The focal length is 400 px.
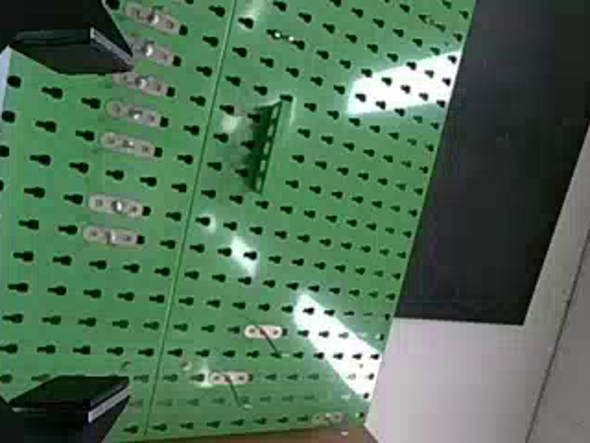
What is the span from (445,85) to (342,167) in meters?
0.319

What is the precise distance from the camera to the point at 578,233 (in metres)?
1.371

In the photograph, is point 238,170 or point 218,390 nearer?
point 238,170

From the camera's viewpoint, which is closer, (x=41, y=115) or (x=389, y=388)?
(x=41, y=115)

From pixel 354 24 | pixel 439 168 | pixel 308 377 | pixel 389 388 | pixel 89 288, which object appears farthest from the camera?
pixel 389 388

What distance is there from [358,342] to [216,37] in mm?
712

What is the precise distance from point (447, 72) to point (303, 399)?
0.817 metres

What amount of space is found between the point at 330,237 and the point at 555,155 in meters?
0.916

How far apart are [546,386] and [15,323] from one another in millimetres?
1707

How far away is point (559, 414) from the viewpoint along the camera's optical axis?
1.421 m

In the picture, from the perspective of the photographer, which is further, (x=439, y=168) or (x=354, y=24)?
(x=439, y=168)

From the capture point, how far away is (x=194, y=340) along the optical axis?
2.594 ft

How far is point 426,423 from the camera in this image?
4.141 ft

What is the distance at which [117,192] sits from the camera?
2.288 ft

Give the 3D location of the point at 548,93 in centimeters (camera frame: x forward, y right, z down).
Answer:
(119.2, 80.2, -40.7)

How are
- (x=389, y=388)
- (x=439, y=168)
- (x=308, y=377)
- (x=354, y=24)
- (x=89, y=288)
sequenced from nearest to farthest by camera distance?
(x=89, y=288), (x=354, y=24), (x=308, y=377), (x=439, y=168), (x=389, y=388)

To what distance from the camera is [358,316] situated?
92.3 cm

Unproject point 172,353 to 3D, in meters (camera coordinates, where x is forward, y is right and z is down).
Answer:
(0.781, -0.234, 0.254)

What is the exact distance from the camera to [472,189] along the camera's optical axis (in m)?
1.134

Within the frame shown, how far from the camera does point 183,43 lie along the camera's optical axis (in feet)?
2.269

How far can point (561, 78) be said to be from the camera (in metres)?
1.204

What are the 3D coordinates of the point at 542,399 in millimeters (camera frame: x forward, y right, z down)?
(1468, 973, 701)

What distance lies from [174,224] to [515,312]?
45.99 inches
